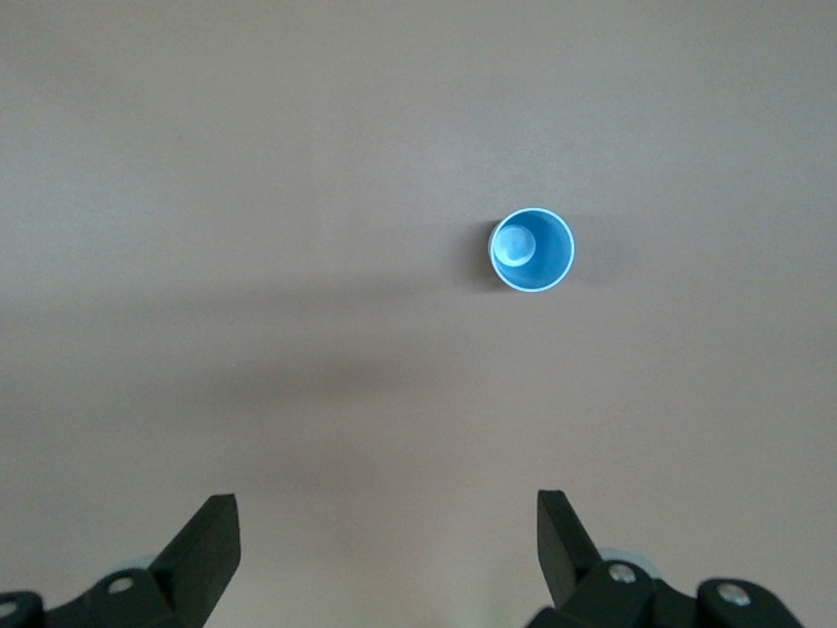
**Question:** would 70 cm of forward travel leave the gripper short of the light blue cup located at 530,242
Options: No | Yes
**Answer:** No

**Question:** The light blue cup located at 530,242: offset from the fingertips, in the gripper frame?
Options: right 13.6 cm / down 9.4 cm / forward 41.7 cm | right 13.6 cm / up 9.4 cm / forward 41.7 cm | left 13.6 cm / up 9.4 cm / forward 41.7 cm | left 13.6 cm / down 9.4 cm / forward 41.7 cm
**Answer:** right 13.6 cm / up 9.4 cm / forward 41.7 cm

